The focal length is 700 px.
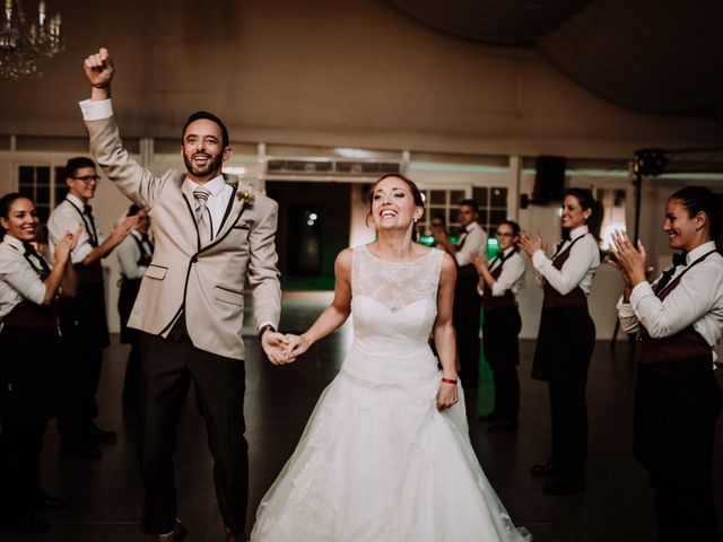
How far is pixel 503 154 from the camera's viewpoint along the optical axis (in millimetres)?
9719

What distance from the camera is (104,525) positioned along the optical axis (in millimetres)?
3258

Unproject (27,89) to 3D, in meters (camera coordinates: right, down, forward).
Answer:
(-4.25, -2.31, 8.96)

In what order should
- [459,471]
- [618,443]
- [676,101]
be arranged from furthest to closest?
[676,101] → [618,443] → [459,471]

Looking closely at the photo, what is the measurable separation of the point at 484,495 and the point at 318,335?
2.87 ft

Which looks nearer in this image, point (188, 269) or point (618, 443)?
point (188, 269)

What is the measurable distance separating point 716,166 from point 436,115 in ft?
12.9

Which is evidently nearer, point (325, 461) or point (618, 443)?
point (325, 461)

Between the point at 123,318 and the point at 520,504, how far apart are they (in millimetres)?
3579

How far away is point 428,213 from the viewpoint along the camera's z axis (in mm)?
9766

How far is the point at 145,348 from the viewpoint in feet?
8.98

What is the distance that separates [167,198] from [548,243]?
777 cm

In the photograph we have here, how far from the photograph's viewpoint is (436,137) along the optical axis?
961cm

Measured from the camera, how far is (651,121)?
971 centimetres

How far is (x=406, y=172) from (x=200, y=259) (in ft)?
23.5

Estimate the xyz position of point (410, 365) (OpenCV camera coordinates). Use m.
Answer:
(0.19, 0.36, 2.70)

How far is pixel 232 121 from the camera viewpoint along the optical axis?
9297 millimetres

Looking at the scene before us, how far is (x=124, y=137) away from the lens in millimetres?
9172

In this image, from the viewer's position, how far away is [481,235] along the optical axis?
659 cm

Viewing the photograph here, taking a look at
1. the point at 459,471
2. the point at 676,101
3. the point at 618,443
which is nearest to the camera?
the point at 459,471

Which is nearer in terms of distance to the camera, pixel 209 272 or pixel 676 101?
pixel 209 272

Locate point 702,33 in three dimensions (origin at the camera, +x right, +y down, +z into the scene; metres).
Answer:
(3.47, -2.42, 7.17)

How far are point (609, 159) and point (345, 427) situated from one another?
8.34 meters
